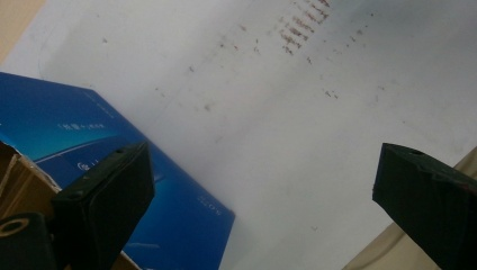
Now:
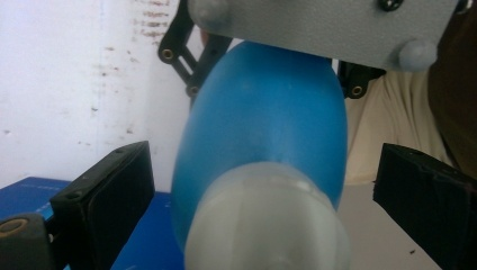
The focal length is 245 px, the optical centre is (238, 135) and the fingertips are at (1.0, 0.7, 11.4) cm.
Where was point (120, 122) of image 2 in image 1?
[206, 94]
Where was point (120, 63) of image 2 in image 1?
[243, 45]
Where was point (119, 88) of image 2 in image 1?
[226, 65]
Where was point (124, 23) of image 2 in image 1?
[270, 14]
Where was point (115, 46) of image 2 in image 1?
[248, 29]
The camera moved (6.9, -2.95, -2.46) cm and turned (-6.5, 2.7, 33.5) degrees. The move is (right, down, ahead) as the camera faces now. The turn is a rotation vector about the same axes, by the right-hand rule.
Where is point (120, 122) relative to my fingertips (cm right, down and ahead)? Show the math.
Same point in image 1: (206, 94)
Lens distortion: small
Without the rotation = (206, 94) rotated by (6.5, -2.7, -33.5) degrees = (168, 95)
Disparity in x = 168 - 120 = 48 px
Pixels from centre = 168 - 238 = -70 px
Depth = (focal length × move right - pixels from centre × move ahead) / disparity = (245 × 6.9 - (-70) × (-2.46)) / 48 = (1690.5 - 172.2) / 48 = 1518.3 / 48 = 31.6 cm
Right of the camera = (x - centre x) × depth / focal length = (120 - 238) × 31.6 / 245 = -15.2 cm
Down from the camera = (y - centre y) × depth / focal length = (122 - 135) × 31.6 / 245 = -1.7 cm
From the fingertips = (right, down, depth) - fingertips = (-15.2, -1.7, 31.6) - (1.0, 0.7, 11.4) = (-16.2, -2.4, 20.2) cm
Between the fingers? no
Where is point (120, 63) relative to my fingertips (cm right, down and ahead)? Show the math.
Same point in image 1: (243, 45)
Lens distortion: small
Without the rotation = (243, 45) rotated by (6.5, -2.7, -33.5) degrees = (171, 29)
Disparity in x = 171 - 120 = 51 px
Pixels from centre = 171 - 238 = -67 px
Depth = (focal length × move right - pixels from centre × move ahead) / disparity = (245 × 6.9 - (-67) × (-2.46)) / 51 = (1690.5 - 164.82) / 51 = 1525.68 / 51 = 29.9 cm
Right of the camera = (x - centre x) × depth / focal length = (120 - 238) × 29.9 / 245 = -14.4 cm
Down from the camera = (y - centre y) × depth / focal length = (63 - 135) × 29.9 / 245 = -8.8 cm
From the fingertips = (right, down, depth) - fingertips = (-14.4, -8.8, 29.9) - (1.0, 0.7, 11.4) = (-15.4, -9.5, 18.5) cm
Between the fingers? no
